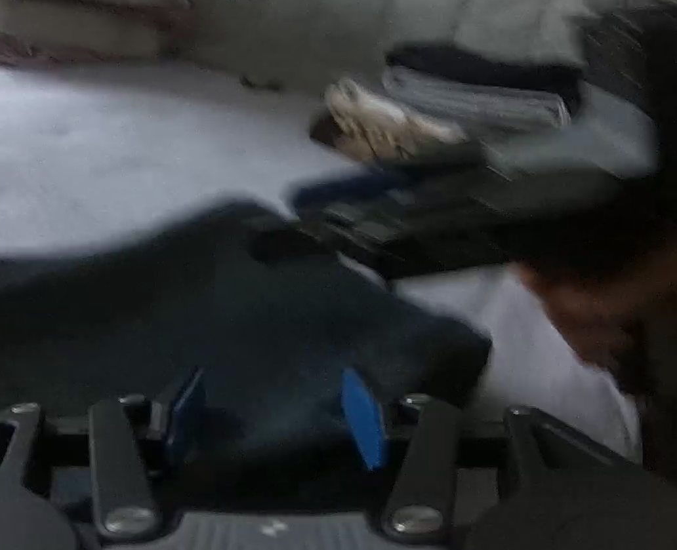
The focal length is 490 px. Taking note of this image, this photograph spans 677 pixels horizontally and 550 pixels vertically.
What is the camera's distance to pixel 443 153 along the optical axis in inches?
8.72

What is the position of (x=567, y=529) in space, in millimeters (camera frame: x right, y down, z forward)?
(34, 36, 58)

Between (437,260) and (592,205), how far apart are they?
5.4 cm

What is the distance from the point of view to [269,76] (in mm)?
942

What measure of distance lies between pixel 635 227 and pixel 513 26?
0.743 m

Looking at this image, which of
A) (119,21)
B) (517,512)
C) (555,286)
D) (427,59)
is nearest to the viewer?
(517,512)

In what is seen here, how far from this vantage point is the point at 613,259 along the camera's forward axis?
17.3 centimetres

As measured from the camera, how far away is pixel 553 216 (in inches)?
5.56

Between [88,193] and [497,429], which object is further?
[88,193]

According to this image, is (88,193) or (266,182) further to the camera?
(266,182)

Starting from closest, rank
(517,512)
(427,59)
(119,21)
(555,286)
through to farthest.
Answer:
(517,512), (555,286), (427,59), (119,21)

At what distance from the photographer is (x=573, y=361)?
0.302 m

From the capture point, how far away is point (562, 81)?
483 mm

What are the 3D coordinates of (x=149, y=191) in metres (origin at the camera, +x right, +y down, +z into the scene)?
(-0.146, -0.065, 0.356)

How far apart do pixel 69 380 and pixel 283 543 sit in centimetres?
11.8

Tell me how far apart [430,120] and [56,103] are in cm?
46.9

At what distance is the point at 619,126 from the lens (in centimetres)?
15.3

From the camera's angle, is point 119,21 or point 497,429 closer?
point 497,429

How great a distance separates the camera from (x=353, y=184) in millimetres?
225

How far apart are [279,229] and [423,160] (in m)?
0.081

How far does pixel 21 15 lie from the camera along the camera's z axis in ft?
2.135

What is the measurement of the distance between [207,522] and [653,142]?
0.166 meters

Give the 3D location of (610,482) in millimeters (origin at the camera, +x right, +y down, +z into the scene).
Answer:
(45, 34, 66)
